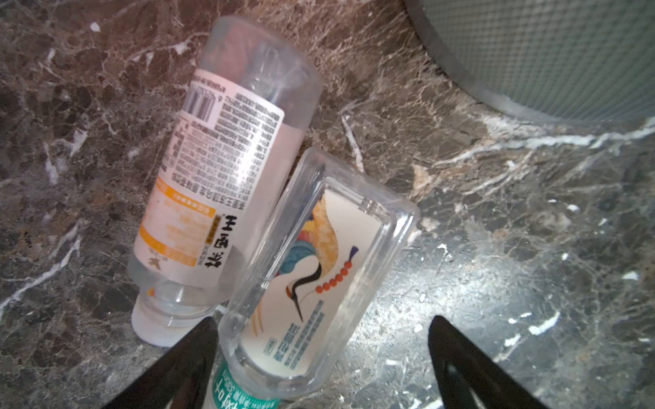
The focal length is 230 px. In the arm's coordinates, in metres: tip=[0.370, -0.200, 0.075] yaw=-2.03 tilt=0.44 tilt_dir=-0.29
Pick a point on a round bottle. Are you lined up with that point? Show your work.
Round bottle: pixel (219, 169)
Where the gripper would land: (319, 327)
Error right in the image ≈ -0.042 m
Error up in the image ≈ 0.062 m
Image right, in the arm's axes = (cos(yaw), sin(yaw)) = (cos(-2.03), sin(-2.03)) = (-0.443, -0.896)
Image up, in the arm's axes = (-sin(yaw), cos(yaw)) = (0.896, -0.443)
Move = error right × image right + error up × image up = -0.042 × (-0.443, -0.896) + 0.062 × (0.896, -0.443) = (0.074, 0.010) m
Target = tip + move = (0.370, -0.200) + (0.074, 0.010) = (0.444, -0.190) m
Distance to move = √(0.074² + 0.010²) = 0.075 m
Lined up (within 0.02 m)? 0.075 ≥ 0.02, so no
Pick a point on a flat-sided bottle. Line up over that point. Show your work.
Flat-sided bottle: pixel (319, 270)
Where the gripper would land: (319, 327)
Error right in the image ≈ 0.001 m
Error up in the image ≈ 0.024 m
Image right, in the arm's axes = (cos(yaw), sin(yaw)) = (cos(-2.03), sin(-2.03)) = (-0.443, -0.896)
Image up, in the arm's axes = (-sin(yaw), cos(yaw)) = (0.896, -0.443)
Move = error right × image right + error up × image up = 0.001 × (-0.443, -0.896) + 0.024 × (0.896, -0.443) = (0.021, -0.012) m
Target = tip + move = (0.370, -0.200) + (0.021, -0.012) = (0.391, -0.212) m
Distance to move = √(0.021² + (-0.012)²) = 0.024 m
Lined up before moving (within 0.02 m)? 0.024 ≥ 0.02, so no
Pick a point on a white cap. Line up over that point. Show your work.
White cap: pixel (152, 329)
Where the gripper would land: (319, 327)
Error right in the image ≈ -0.083 m
Error up in the image ≈ -0.011 m
Image right, in the arm's axes = (cos(yaw), sin(yaw)) = (cos(-2.03), sin(-2.03)) = (-0.443, -0.896)
Image up, in the arm's axes = (-sin(yaw), cos(yaw)) = (0.896, -0.443)
Move = error right × image right + error up × image up = -0.083 × (-0.443, -0.896) + (-0.011) × (0.896, -0.443) = (0.027, 0.079) m
Target = tip + move = (0.370, -0.200) + (0.027, 0.079) = (0.397, -0.121) m
Distance to move = √(0.027² + 0.079²) = 0.083 m
Lined up before moving (within 0.02 m)? 0.083 ≥ 0.02, so no
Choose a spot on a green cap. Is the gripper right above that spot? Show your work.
Green cap: pixel (241, 392)
Where the gripper would land: (319, 327)
Error right in the image ≈ -0.039 m
Error up in the image ≈ -0.039 m
Image right, in the arm's axes = (cos(yaw), sin(yaw)) = (cos(-2.03), sin(-2.03)) = (-0.443, -0.896)
Image up, in the arm's axes = (-sin(yaw), cos(yaw)) = (0.896, -0.443)
Move = error right × image right + error up × image up = -0.039 × (-0.443, -0.896) + (-0.039) × (0.896, -0.443) = (-0.018, 0.052) m
Target = tip + move = (0.370, -0.200) + (-0.018, 0.052) = (0.352, -0.148) m
Distance to move = √((-0.018)² + 0.052²) = 0.055 m
Lined up (within 0.02 m)? 0.055 ≥ 0.02, so no
